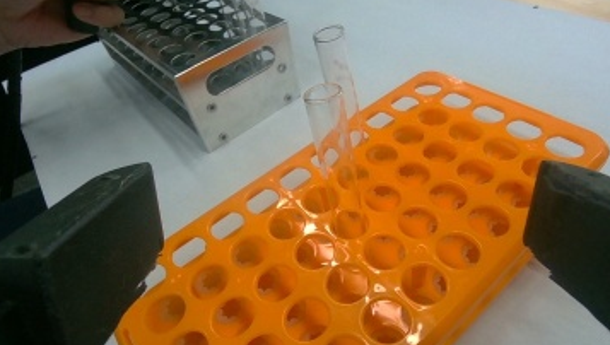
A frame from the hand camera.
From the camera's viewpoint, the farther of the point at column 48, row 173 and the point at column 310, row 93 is the point at column 48, row 173.
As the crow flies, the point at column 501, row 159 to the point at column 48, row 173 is 35.8 centimetres.
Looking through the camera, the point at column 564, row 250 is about 7.5 centimetres away.
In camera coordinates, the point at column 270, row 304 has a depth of 15.6 centimetres.
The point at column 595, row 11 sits 40.7 centimetres from the camera.
